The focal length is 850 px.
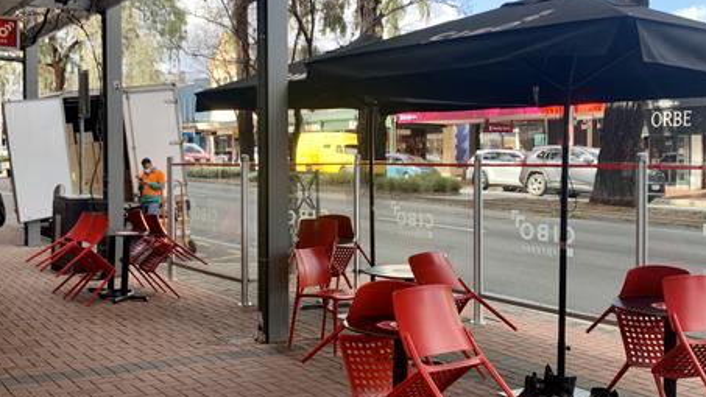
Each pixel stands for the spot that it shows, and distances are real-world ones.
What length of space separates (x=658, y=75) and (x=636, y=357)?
2.26m

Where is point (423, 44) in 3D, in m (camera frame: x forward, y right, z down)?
(5.33, 0.44, -0.96)

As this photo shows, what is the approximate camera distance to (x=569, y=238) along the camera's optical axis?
304 inches

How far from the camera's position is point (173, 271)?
11481 millimetres

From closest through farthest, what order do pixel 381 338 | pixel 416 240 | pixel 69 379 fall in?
pixel 381 338 → pixel 69 379 → pixel 416 240

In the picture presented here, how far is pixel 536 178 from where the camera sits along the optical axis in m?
9.16

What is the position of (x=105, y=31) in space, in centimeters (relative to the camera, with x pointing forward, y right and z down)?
(1076, -317, -213)

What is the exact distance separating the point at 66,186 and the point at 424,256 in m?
10.3

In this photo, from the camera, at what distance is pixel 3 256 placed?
1309cm

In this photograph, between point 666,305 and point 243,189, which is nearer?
point 666,305

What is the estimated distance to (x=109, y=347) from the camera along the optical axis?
23.3 feet

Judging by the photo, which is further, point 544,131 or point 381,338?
point 544,131

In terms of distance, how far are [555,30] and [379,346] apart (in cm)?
197

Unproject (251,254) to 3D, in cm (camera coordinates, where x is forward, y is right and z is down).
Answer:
(1092, -130, 72)

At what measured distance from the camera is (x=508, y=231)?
26.6 feet

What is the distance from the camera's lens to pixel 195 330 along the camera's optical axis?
25.7 feet

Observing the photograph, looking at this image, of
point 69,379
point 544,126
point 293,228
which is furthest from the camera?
point 544,126

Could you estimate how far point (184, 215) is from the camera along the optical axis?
38.9 feet

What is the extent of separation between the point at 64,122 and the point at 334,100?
8173mm

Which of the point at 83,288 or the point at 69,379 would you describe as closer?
the point at 69,379

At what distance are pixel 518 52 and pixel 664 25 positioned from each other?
2.55 feet

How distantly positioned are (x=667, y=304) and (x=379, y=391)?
172 centimetres

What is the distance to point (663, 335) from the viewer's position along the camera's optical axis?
16.9ft
